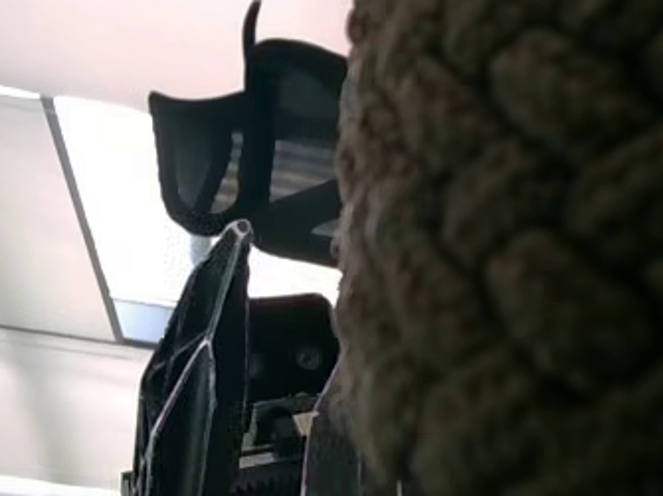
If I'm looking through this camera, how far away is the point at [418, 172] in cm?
7.1
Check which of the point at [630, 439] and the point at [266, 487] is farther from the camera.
point at [266, 487]
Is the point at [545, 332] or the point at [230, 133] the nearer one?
point at [545, 332]
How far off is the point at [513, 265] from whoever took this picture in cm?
6.3
